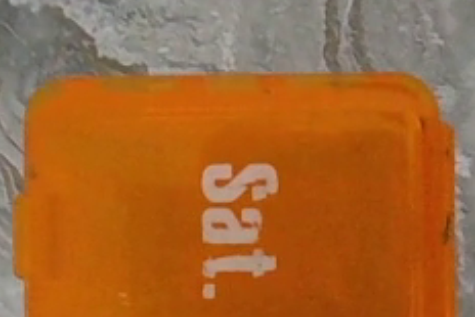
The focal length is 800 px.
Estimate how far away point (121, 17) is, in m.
0.21
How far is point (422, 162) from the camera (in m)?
0.07
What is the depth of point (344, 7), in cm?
18.2
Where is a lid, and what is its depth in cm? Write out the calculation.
Pixel: (222, 225)
Edge pixels: (17, 229), (451, 229)
Size in pixels = 451 - 17 = 434 px
Actual size ≈ 4.0 cm
Distance = focal length · actual size / size in pixels = 800 · 4.0 / 434 = 7.4 cm
